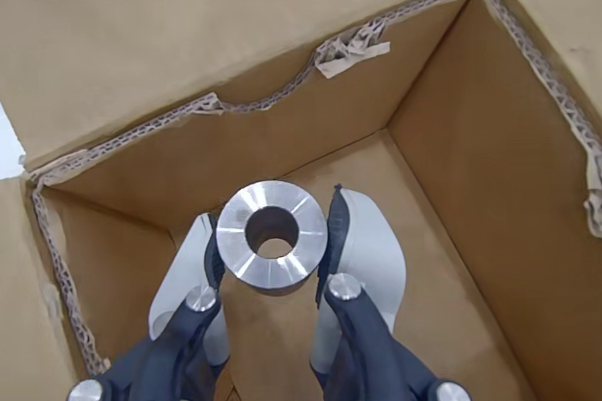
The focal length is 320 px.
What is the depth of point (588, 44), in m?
0.125
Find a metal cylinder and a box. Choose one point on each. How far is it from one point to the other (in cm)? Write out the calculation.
Metal cylinder: pixel (263, 210), depth ≈ 11.3 cm
Box: pixel (179, 41), depth ≈ 13.5 cm
Gap across the image ≈ 8.1 cm
Depth gap = 13.5 − 11.3 = 2.2 cm
Straight-line distance = √(gap across the image² + depth gap²) = √(8.1² + 2.2²) = 8.4 cm
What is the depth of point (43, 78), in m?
0.132
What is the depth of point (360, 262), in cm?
9.7
